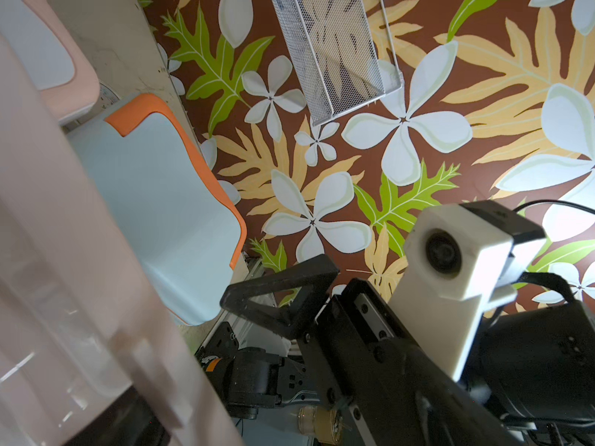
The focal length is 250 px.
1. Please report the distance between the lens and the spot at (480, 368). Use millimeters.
169 millimeters
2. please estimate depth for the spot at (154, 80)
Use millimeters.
461 millimeters
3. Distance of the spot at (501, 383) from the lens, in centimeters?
16 centimeters
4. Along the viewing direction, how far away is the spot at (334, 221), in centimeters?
59 centimeters
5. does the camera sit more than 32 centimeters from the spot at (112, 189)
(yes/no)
No
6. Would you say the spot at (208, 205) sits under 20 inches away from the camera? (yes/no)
Yes
